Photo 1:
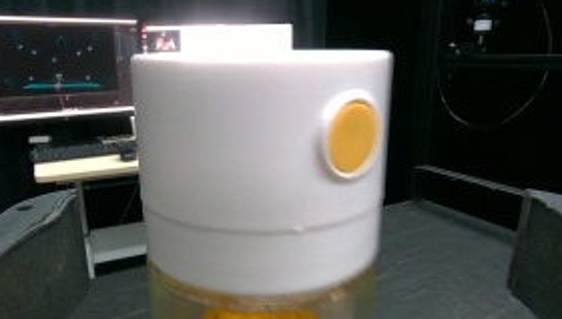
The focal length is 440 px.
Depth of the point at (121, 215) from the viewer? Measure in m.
It's roughly 1.40 m from the lens.
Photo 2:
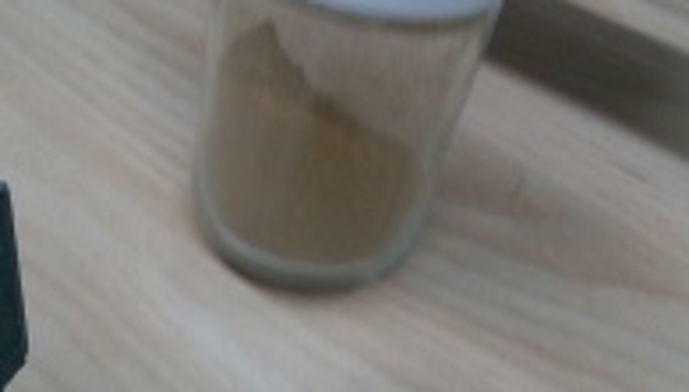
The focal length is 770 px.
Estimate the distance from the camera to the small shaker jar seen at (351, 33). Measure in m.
It's roughly 0.11 m from the lens.
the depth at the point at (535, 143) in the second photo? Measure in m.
It's roughly 0.20 m from the lens.
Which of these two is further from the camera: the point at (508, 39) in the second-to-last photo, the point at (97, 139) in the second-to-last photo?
The farther one is the point at (97, 139) in the second-to-last photo.
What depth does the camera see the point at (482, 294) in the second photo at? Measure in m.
Approximately 0.16 m.
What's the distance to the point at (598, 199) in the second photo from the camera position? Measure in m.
0.19 m from the camera.
